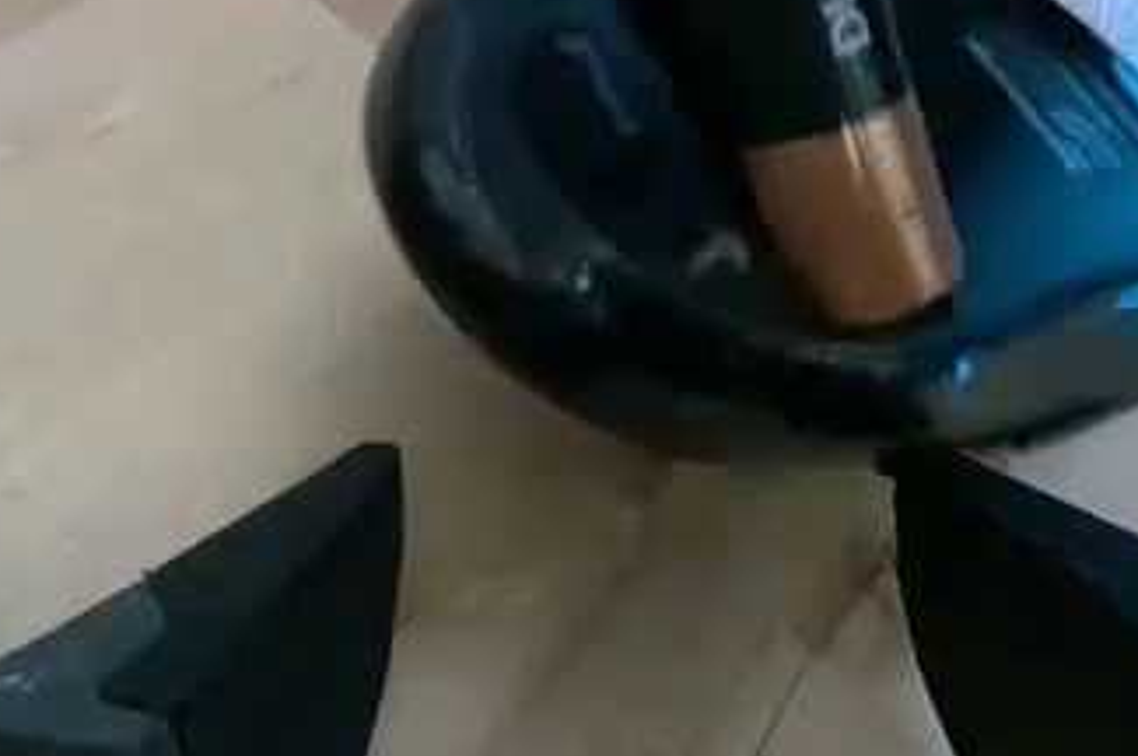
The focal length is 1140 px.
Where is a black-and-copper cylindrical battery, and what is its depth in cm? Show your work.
Position in the image: (824, 103)
Opposite edges: (737, 126), (904, 74)
Apparent size = √((904 - 737)² + (126 - 74)²) = 175 px
Physical size ≈ 1.5 cm
Depth = focal length × physical size / apparent size = 1140 × 1.5 / 175 = 9.8 cm
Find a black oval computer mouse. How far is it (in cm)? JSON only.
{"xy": [558, 253], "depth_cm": 9.5}
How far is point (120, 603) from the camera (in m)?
0.07
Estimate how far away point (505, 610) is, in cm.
11.7
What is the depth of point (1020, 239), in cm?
10.5
